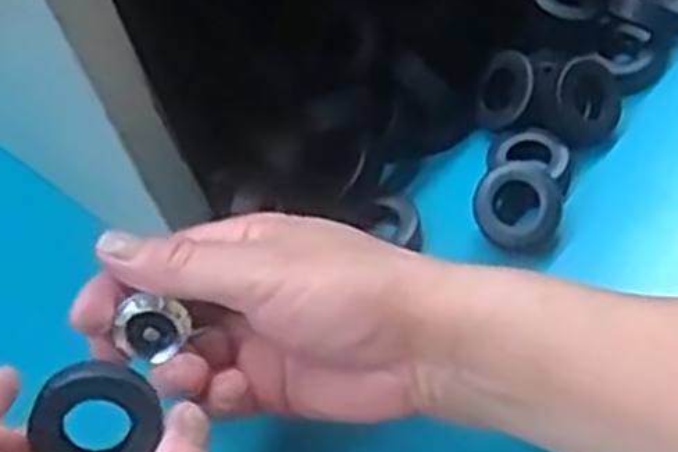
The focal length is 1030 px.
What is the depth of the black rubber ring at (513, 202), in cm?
43.6
